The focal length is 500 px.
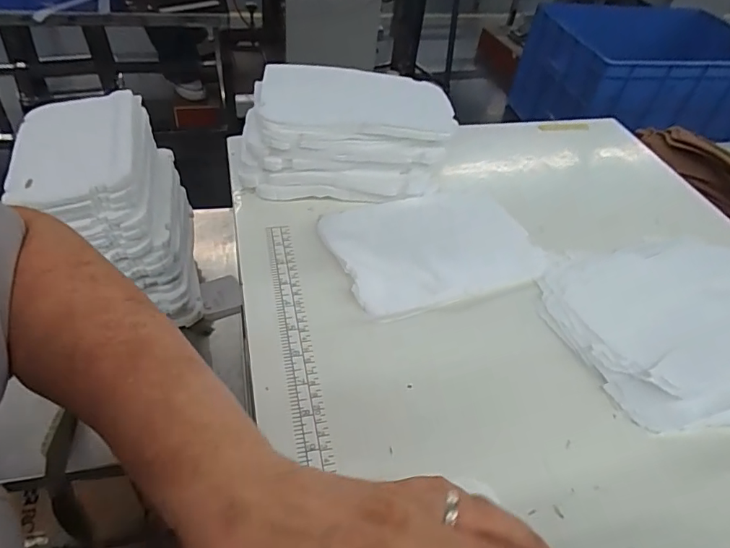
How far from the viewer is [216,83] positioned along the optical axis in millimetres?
1852

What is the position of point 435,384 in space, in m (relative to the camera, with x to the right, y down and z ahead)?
(0.052, 0.083, 0.372)

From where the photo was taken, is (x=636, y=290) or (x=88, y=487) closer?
(x=636, y=290)

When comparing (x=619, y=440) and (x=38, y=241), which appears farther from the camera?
(x=619, y=440)

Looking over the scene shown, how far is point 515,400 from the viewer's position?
1.201 feet

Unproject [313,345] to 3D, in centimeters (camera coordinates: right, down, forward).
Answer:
(-4.0, 5.6, 38.6)

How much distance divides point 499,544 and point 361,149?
1.193 feet

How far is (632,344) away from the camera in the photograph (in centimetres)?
38.7

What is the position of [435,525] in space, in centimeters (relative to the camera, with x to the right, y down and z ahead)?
(2.9, 10.5, 20.8)

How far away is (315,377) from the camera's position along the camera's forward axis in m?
0.366

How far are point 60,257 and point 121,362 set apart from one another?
86 millimetres

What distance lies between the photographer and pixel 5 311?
0.250 metres

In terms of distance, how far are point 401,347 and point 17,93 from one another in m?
1.823

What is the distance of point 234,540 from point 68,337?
138 mm

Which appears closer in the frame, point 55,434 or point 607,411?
point 607,411

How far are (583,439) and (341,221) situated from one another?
27.0 cm

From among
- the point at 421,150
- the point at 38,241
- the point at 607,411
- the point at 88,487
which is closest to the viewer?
the point at 38,241

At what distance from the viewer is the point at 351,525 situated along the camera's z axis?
0.201 metres

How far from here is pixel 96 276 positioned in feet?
0.914

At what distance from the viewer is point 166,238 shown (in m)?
0.568

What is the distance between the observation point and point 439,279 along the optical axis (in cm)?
44.6

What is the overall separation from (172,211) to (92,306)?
367 mm

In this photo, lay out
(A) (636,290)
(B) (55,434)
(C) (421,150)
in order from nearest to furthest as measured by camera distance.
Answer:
1. (A) (636,290)
2. (C) (421,150)
3. (B) (55,434)
